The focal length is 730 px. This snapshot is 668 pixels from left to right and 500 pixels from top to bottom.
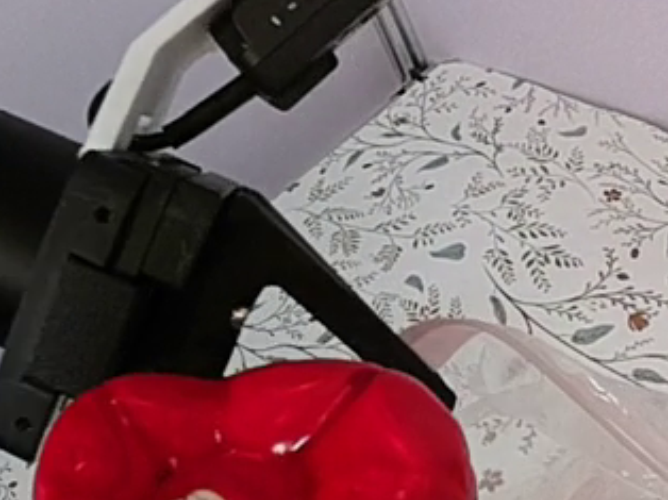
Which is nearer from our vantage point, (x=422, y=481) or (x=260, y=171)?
(x=422, y=481)

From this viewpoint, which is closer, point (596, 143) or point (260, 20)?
point (260, 20)

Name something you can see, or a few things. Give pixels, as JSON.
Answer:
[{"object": "bag", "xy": [626, 498]}]

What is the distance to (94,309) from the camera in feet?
0.422

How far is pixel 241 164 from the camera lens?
0.755 m

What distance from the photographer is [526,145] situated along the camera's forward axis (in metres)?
0.646

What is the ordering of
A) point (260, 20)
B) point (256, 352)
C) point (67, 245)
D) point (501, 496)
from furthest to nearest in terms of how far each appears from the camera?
point (256, 352) > point (501, 496) > point (260, 20) > point (67, 245)

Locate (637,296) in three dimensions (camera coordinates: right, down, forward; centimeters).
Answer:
(21.8, 3.4, 49.1)

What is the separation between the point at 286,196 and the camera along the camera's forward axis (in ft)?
2.434

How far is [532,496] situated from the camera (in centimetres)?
41.8

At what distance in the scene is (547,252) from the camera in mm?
552

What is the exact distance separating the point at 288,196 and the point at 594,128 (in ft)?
1.022

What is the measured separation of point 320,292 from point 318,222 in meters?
0.523

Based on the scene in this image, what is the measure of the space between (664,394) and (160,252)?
399 mm

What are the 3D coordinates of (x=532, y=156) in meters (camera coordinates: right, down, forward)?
(0.179, -0.082, 0.633)

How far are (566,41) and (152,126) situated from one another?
55.0 centimetres

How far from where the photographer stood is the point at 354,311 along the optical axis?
172 mm

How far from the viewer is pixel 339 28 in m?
0.159
